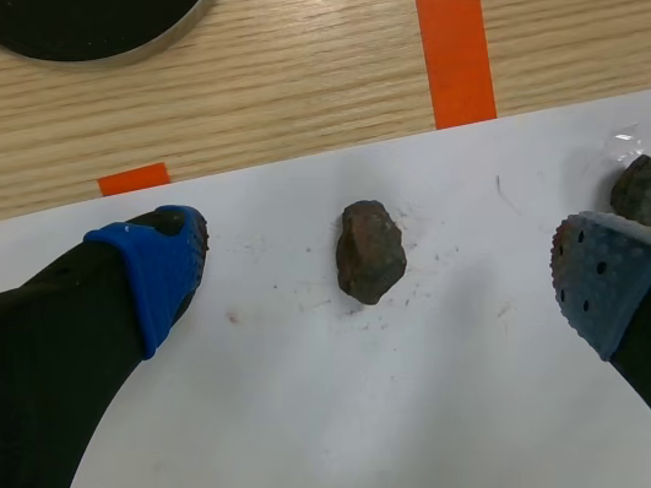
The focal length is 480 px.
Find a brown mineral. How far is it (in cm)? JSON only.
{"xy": [370, 251], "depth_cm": 12.9}
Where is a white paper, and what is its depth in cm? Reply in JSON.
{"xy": [419, 411], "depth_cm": 16.0}
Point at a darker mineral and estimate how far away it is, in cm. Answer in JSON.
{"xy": [650, 193], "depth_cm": 14.1}
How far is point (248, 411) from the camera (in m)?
0.153
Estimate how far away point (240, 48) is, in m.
0.138
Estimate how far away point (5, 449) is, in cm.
6.3
